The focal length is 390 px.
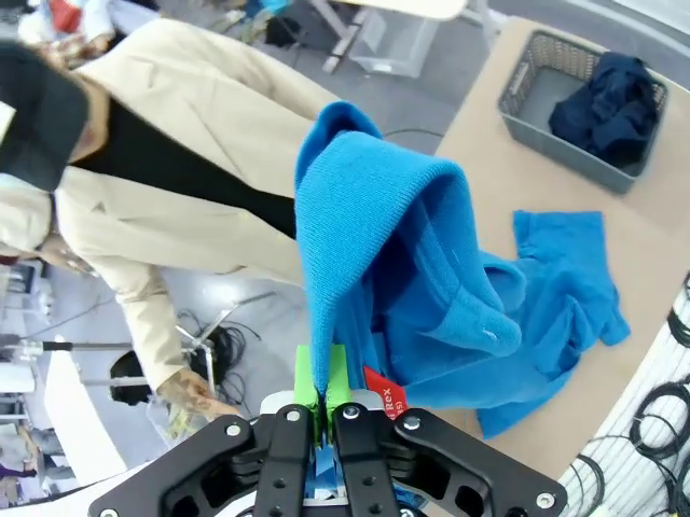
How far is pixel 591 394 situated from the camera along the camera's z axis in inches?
24.11

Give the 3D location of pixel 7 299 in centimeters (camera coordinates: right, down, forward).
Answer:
(-455.1, 52.4, 382.9)

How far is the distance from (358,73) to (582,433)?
2034mm

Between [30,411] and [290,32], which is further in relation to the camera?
[30,411]

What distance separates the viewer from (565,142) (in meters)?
0.59

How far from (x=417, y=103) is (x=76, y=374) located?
2.19 meters

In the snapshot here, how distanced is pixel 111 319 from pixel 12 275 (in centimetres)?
244.3

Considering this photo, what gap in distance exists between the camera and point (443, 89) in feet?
5.85

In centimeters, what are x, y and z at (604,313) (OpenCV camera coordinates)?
(45.0, 9.2, 57.0)

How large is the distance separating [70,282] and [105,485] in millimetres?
3038

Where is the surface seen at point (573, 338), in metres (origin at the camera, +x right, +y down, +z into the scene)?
(0.399, 0.136, 0.596)

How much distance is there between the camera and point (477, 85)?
2.603ft

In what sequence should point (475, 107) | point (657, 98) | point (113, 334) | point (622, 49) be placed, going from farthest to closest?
point (113, 334)
point (622, 49)
point (475, 107)
point (657, 98)

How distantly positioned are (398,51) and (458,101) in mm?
408

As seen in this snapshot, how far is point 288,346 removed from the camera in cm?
198.6

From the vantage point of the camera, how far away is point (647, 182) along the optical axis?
23.52 inches

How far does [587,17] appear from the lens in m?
1.43

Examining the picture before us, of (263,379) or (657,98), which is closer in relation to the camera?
(657,98)

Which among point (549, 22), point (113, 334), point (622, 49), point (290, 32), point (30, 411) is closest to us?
point (622, 49)

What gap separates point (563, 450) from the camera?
2.030ft

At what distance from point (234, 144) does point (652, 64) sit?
6.343 feet

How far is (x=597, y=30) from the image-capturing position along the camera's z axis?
55.11 inches

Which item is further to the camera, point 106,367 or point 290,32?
point 106,367
